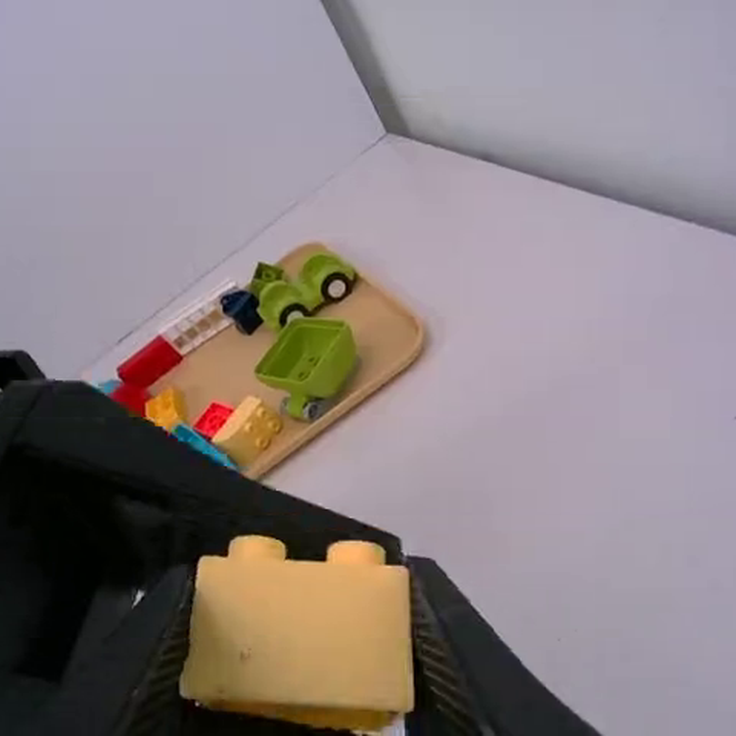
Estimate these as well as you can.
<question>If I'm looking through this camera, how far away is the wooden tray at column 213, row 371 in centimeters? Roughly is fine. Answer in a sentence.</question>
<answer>From where the picture was taken, the wooden tray at column 213, row 371 is about 60 cm away.</answer>
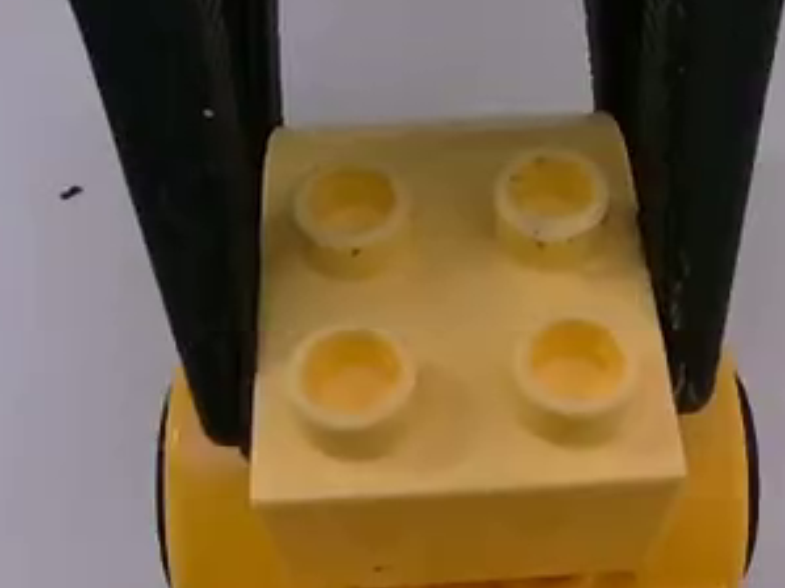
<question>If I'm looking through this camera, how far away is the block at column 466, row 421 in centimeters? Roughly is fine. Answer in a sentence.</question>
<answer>From where the picture was taken, the block at column 466, row 421 is about 8 cm away.</answer>
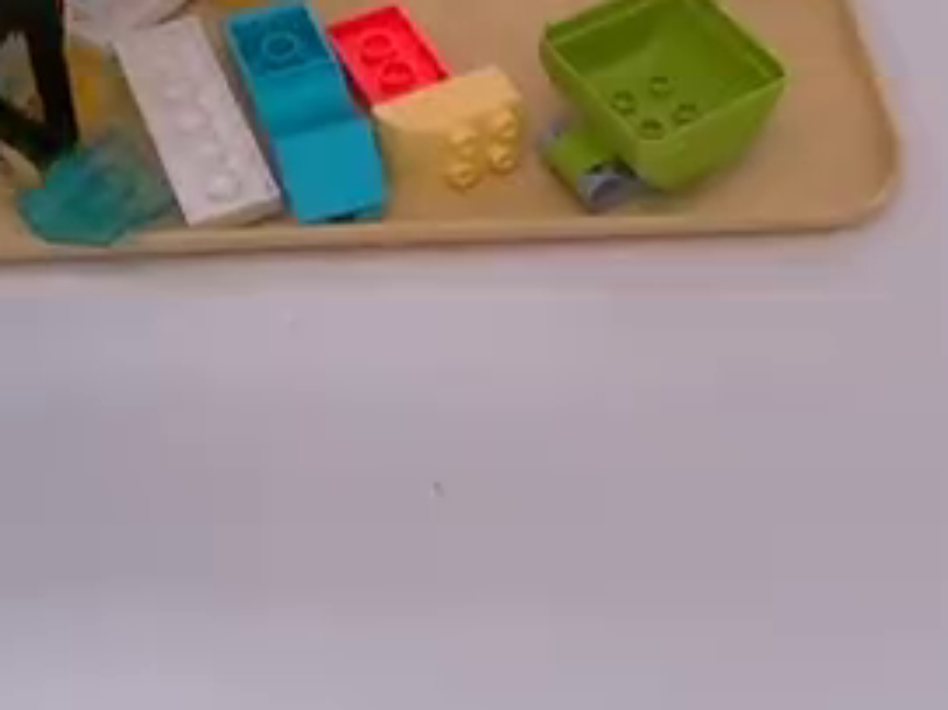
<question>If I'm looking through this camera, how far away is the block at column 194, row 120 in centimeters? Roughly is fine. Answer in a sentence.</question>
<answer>From where the picture was taken, the block at column 194, row 120 is about 48 cm away.</answer>
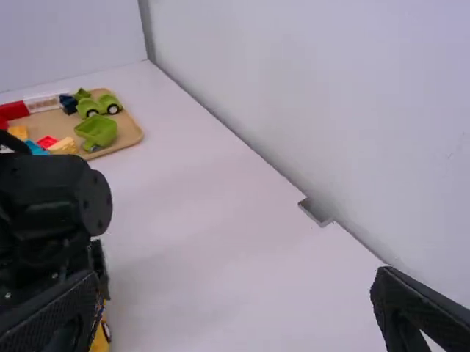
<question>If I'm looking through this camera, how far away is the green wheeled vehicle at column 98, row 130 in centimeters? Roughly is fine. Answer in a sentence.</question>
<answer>From where the picture was taken, the green wheeled vehicle at column 98, row 130 is about 62 cm away.</answer>
